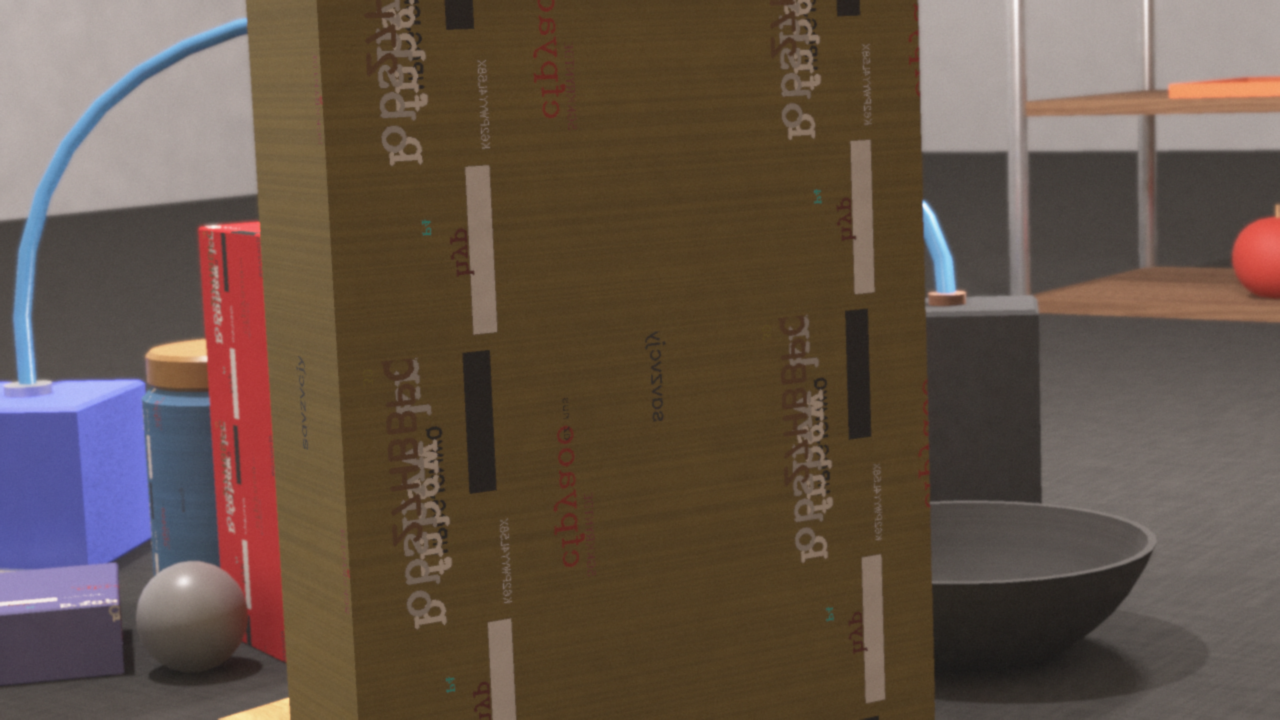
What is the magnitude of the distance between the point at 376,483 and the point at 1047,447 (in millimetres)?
756

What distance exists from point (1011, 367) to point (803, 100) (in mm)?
365

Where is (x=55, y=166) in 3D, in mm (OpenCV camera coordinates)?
(-288, -95, 1134)

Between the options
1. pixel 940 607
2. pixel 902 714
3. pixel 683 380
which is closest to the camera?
pixel 683 380

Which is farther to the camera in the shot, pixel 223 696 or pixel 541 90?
pixel 223 696

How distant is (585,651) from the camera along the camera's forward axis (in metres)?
0.647

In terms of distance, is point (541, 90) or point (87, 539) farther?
point (87, 539)

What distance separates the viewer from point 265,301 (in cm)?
64.4

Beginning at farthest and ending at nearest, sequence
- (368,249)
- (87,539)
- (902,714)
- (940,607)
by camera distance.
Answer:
1. (87,539)
2. (940,607)
3. (902,714)
4. (368,249)

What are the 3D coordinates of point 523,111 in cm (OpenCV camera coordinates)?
(-3.1, -6.7, 62.1)

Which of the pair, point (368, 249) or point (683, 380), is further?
point (683, 380)

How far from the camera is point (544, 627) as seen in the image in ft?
2.100

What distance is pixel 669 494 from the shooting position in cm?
65.6

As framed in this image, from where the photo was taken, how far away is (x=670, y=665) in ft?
2.171

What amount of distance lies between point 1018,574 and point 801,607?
26.8 cm

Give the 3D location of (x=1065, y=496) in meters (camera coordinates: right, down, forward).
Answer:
(0.215, 0.069, 1.166)

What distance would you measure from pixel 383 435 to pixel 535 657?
7.9cm

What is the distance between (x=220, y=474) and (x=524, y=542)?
335 mm

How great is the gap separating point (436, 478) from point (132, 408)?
0.542 metres

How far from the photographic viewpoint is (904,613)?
702mm

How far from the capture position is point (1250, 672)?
838 mm

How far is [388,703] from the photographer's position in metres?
0.619

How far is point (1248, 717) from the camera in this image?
2.571 ft
